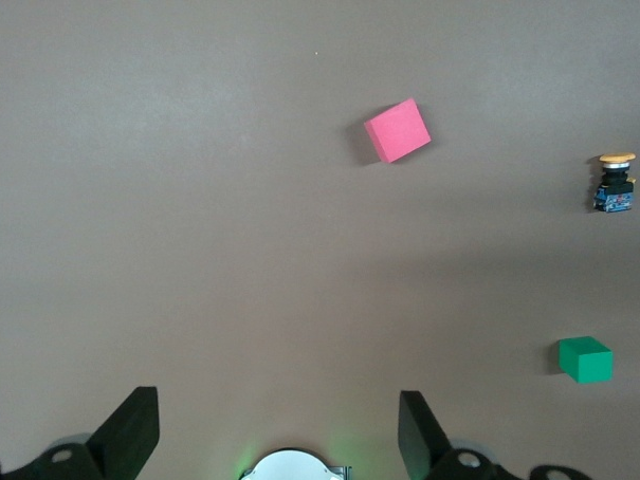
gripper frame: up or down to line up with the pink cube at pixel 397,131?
up
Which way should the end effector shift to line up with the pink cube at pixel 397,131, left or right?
right
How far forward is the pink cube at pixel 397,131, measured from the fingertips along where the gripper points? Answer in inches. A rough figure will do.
about 15 inches
